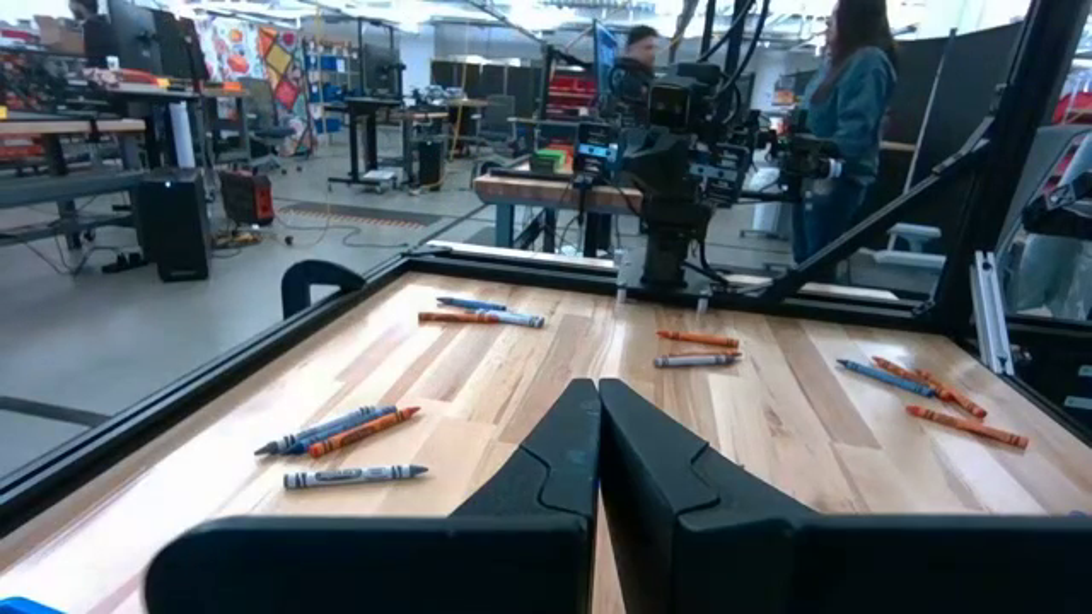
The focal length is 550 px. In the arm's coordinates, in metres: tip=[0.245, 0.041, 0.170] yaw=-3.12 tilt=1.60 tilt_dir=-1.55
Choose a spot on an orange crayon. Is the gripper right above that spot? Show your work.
Orange crayon: pixel (347, 437)
Spot straight below the gripper: below the picture
Gap right in the picture ≈ -0.150 m
Gap up in the picture ≈ 0.260 m
Picture right, in the arm's axes = (cos(yaw), sin(yaw)) = (cos(-3.12), sin(-3.12)) = (-1.000, -0.022)
Picture up, in the arm's axes = (-sin(yaw), cos(yaw)) = (0.022, -1.000)
Move = gap right × picture right + gap up × picture up = -0.150 × (-1.000, -0.022) + 0.260 × (0.022, -1.000) = (0.156, -0.257) m
Goal = tip + move = (0.245, 0.041) + (0.156, -0.257) = (0.401, -0.216) m
Distance to move = √(0.156² + (-0.257)²) = 0.301 m
Lined up (within 0.02 m)? 0.301 ≥ 0.02, so no
